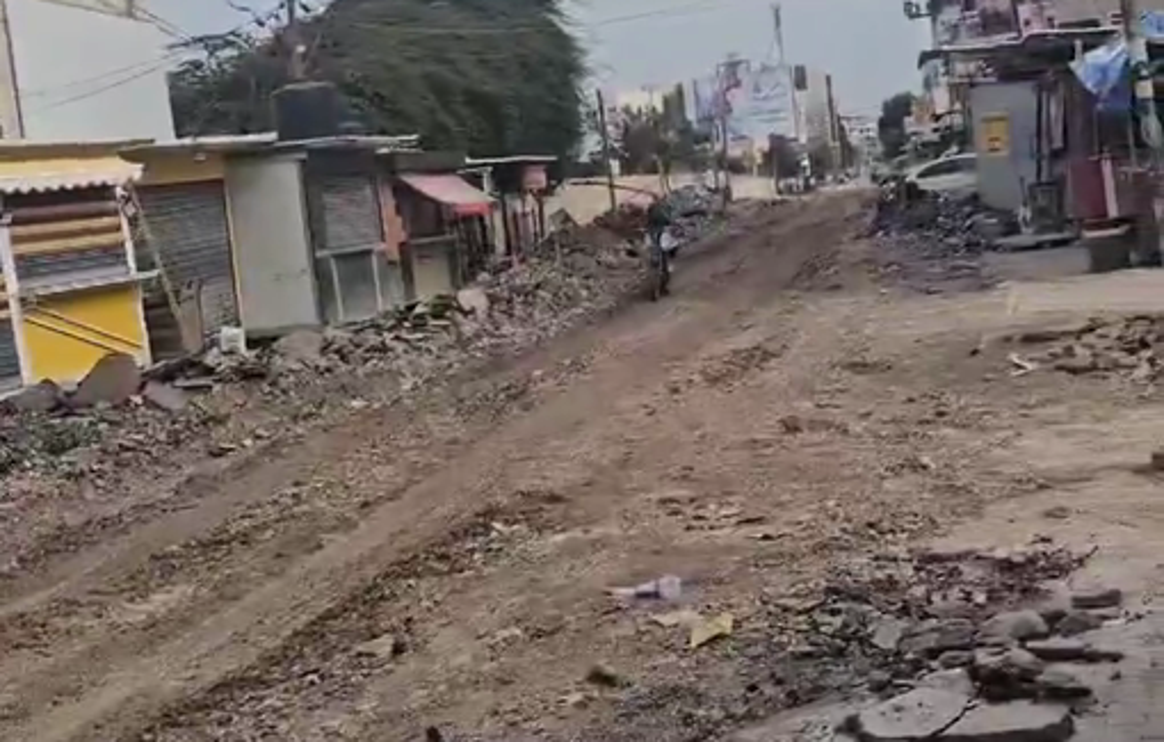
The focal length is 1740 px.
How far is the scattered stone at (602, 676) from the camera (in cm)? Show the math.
Edges: (586, 673), (625, 681)
True size ≈ 15.8 cm
Size in the image = sqrt((625 - 586)^2 + (681 - 673)^2) = 40 px
Distance = focal length * true size / size in the image = 1740 * 15.8 / 40 = 687.3 cm
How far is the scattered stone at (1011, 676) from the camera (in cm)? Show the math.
Edges: (968, 668), (1044, 668)
True size ≈ 25.9 cm
Size in the image = 1044 - 968 = 76 px
Distance = focal length * true size / size in the image = 1740 * 25.9 / 76 = 593.0 cm
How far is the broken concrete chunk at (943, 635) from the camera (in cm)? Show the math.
Edges: (901, 641), (976, 634)
True size ≈ 29.2 cm
Size in the image = sqrt((976 - 901)^2 + (641 - 634)^2) = 75 px
Distance = focal length * true size / size in the image = 1740 * 29.2 / 75 = 677.4 cm
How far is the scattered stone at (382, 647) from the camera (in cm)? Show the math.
Edges: (355, 653), (405, 642)
True size ≈ 22.7 cm
Size in the image = sqrt((405 - 355)^2 + (653 - 642)^2) = 51 px
Distance = focal length * true size / size in the image = 1740 * 22.7 / 51 = 774.5 cm
